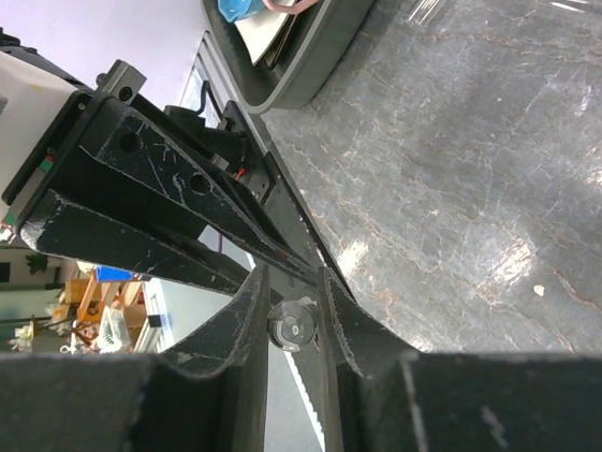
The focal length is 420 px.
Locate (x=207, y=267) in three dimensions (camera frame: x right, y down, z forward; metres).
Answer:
(-0.040, 0.018, 0.181)

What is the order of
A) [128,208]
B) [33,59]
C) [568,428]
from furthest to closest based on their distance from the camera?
[33,59] > [128,208] > [568,428]

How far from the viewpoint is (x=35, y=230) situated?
14.4 centimetres

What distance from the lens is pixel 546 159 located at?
10.70 inches

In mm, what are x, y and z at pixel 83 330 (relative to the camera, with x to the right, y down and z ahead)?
(-1586, 757, 3048)

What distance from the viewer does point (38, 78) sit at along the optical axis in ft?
0.470

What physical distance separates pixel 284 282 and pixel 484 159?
274 mm

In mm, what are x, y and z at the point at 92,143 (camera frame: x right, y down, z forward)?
(-73, -29, 146)

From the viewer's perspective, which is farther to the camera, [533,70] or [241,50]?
[241,50]

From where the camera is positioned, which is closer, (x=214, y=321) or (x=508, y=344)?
(x=214, y=321)

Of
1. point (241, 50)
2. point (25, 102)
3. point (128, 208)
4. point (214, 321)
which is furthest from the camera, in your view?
point (241, 50)

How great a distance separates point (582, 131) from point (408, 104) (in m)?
0.147

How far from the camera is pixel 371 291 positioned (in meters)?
0.397

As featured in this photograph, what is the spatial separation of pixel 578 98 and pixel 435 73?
11.8 centimetres

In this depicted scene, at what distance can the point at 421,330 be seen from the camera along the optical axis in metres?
0.350

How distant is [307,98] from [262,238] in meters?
0.321

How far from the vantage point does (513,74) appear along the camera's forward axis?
292mm

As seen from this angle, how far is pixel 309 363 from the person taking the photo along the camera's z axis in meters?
0.462

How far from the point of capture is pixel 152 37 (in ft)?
2.424

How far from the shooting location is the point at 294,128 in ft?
1.690

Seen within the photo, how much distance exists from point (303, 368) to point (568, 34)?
0.390 meters

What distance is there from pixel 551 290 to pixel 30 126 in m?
0.293
